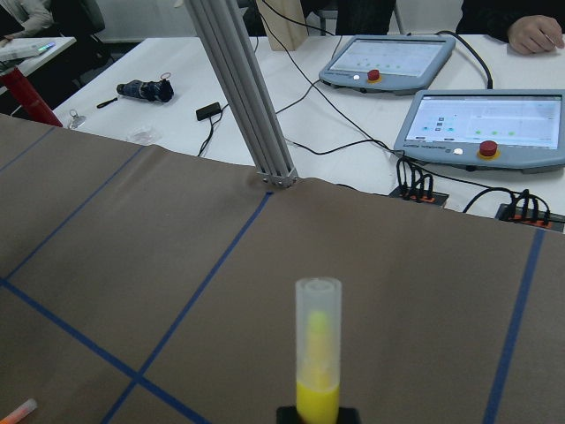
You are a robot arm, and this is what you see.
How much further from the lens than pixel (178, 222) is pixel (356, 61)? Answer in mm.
353

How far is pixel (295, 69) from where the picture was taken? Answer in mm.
1212

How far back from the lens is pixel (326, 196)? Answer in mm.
669

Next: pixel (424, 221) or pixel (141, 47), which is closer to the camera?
pixel (424, 221)

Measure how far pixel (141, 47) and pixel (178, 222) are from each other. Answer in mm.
1275

